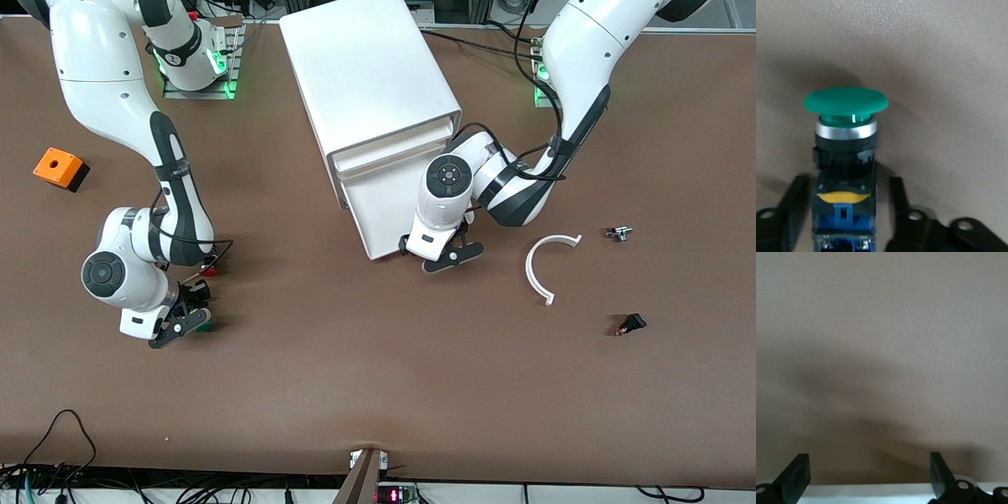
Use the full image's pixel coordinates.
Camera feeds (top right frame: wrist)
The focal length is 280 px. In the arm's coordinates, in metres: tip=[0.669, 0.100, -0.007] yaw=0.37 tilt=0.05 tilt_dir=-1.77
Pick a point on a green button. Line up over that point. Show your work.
Green button: at (845, 102)
Going straight down, the gripper lands at: (850, 193)
Error right in the picture ≈ 0.002 m
Error up in the picture ≈ 0.061 m
Picture right, in the arm's axes = (cos(yaw), sin(yaw)) = (cos(0.37), sin(0.37)) = (0.932, 0.362)
Picture up, in the arm's axes = (-sin(yaw), cos(yaw)) = (-0.362, 0.932)
Move = error right × picture right + error up × picture up = 0.002 × (0.932, 0.362) + 0.061 × (-0.362, 0.932) = (-0.020, 0.058) m
New position = tip + move = (0.669, 0.100) + (-0.020, 0.058) = (0.649, 0.158) m
Length of the move = √((-0.020)² + 0.058²) = 0.061 m
Already lined up (within 0.02 m)? 0.061 ≥ 0.02, so no
